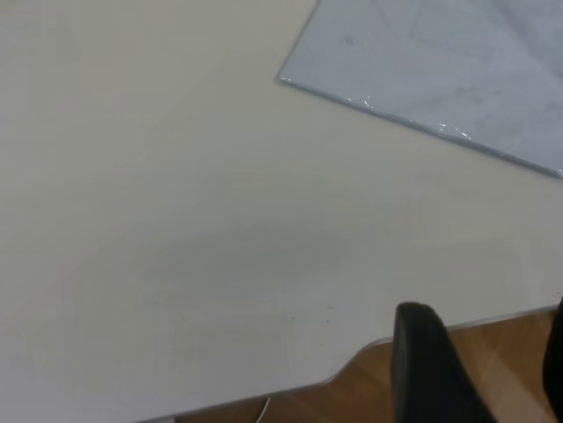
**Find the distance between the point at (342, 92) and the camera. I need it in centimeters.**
57.6 centimeters, roughly.

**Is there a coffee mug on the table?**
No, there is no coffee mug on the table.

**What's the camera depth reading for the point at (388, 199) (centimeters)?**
About 52.5 centimeters from the camera.

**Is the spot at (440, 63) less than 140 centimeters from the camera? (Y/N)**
Y.

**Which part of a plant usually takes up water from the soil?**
The roots

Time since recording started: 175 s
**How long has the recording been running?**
The recording has been running for 175 seconds.

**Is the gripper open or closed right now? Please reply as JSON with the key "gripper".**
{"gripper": "open"}

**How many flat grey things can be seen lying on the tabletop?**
There is one flat grey thing on the tabletop.

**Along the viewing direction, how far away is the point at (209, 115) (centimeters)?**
It's roughly 56.0 centimeters from the lens.

